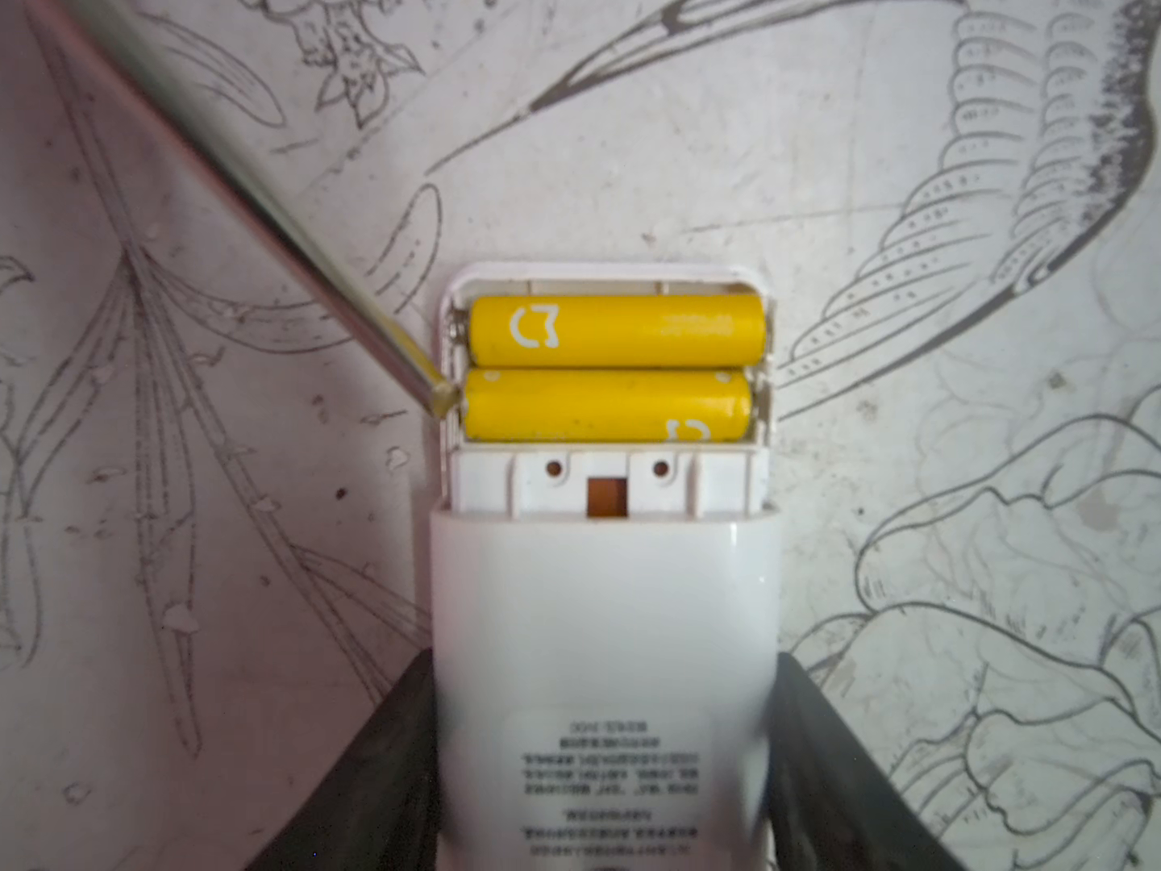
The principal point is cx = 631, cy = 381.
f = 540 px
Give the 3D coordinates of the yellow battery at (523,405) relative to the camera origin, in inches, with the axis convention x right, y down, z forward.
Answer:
(-0.5, 0.2, 3.1)
